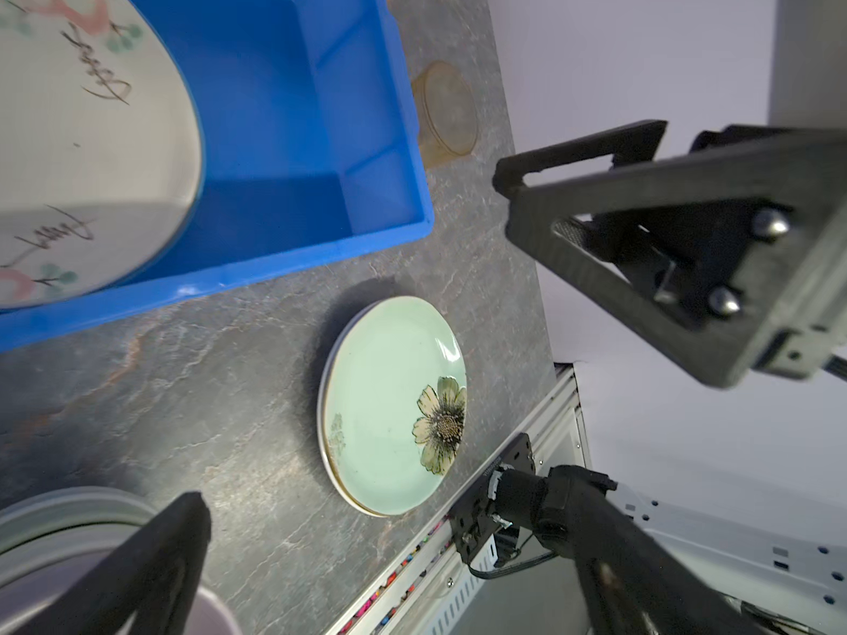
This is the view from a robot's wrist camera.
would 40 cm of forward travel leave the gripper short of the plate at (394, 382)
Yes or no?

no

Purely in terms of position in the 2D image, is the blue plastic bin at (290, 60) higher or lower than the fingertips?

higher

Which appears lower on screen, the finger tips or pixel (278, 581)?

pixel (278, 581)

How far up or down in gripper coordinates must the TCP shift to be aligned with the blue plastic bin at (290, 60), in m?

up 0.128

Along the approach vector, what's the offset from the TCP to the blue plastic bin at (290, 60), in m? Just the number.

0.332

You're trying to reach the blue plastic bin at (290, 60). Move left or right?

left

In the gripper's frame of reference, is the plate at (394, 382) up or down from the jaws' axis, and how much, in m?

down 0.144

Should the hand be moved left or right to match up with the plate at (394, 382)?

right

